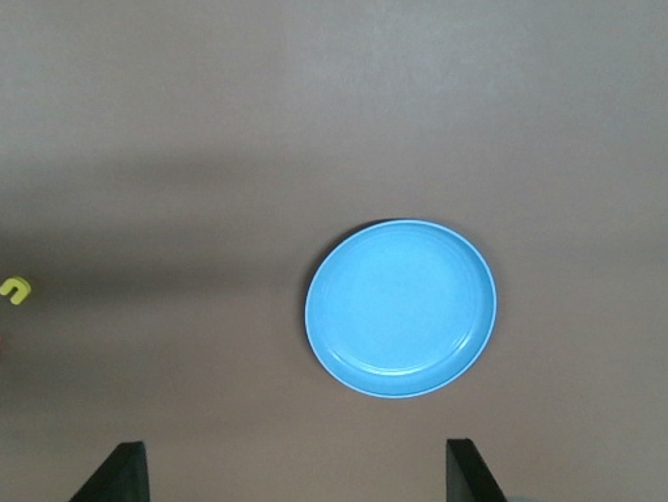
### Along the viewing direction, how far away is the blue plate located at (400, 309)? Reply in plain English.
From the viewpoint of this photo, the blue plate located at (400, 309) is 53.6 cm away.

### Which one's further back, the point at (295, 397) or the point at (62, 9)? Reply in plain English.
Measured from the camera, the farther of the point at (295, 397) and the point at (62, 9) is the point at (295, 397).

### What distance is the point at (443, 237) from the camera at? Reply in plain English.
Along the camera's viewing axis, the point at (443, 237) is 50.8 cm out.

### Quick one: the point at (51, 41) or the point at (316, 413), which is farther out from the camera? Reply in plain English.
When the point at (316, 413) and the point at (51, 41) are compared by camera distance, the farther is the point at (316, 413).

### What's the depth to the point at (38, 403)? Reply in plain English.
From the lens, the point at (38, 403) is about 54.7 cm away.

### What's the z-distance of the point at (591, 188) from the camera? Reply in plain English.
The camera is separated from the point at (591, 188) by 51.7 cm.

